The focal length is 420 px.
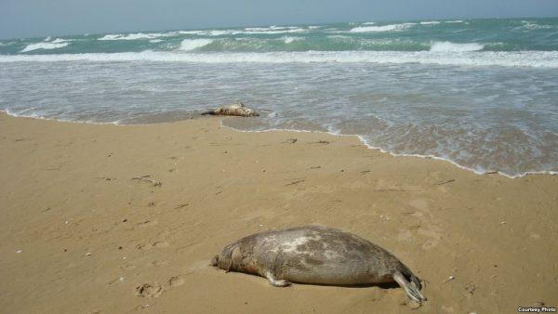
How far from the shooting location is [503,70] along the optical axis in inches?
558

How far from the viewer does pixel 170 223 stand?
4.76m

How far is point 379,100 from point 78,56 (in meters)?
28.3

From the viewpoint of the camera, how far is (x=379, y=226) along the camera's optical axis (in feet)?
14.5

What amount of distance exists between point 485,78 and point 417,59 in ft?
19.4

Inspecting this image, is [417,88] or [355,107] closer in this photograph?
[355,107]

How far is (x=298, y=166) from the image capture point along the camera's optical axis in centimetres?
614

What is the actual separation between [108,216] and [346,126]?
15.1ft

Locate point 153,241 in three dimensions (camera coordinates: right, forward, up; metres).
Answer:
(-1.32, 4.40, -0.89)

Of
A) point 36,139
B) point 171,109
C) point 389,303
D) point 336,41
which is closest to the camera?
point 389,303

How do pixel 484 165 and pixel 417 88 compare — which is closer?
pixel 484 165

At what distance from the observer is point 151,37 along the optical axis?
150 ft

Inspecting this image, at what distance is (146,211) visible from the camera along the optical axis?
5.08m

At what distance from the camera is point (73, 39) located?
53281 millimetres

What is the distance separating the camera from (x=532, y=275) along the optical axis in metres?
3.49

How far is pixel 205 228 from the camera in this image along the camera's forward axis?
4625mm

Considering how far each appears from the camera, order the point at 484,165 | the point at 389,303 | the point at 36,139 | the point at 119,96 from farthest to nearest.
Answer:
the point at 119,96 → the point at 36,139 → the point at 484,165 → the point at 389,303

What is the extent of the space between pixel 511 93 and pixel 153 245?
363 inches

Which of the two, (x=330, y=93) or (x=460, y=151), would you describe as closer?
(x=460, y=151)

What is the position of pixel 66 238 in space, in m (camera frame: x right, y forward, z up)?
(-2.31, 4.54, -0.88)

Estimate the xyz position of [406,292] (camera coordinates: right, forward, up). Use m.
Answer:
(1.00, 3.27, -1.06)

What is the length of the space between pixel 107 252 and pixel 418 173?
3.90m

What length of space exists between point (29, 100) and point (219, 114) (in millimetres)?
6772
